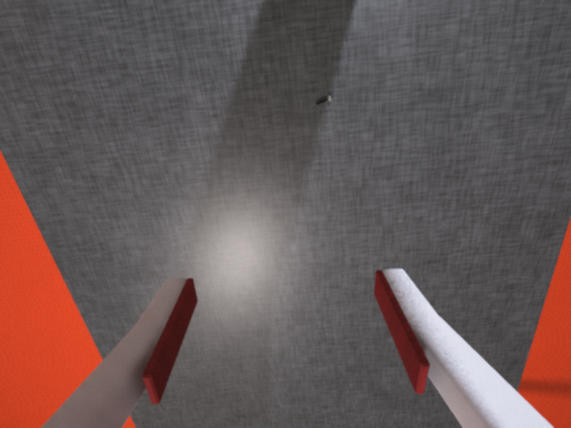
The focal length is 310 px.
camera distance the spot at <457, 229> minus the spot at <333, 101>: 65 mm
the bolt located at <326, 100> range from camera: 328 mm
nearest to cam (the spot at <222, 348>|the spot at <398, 59>): the spot at <398, 59>
straight-line distance the spot at <448, 322> to the bolt located at <326, 100>: 375 mm
depth reading for the spot at <519, 359>: 495 mm
the spot at <51, 28>/the spot at <448, 322> closer to camera: the spot at <51, 28>
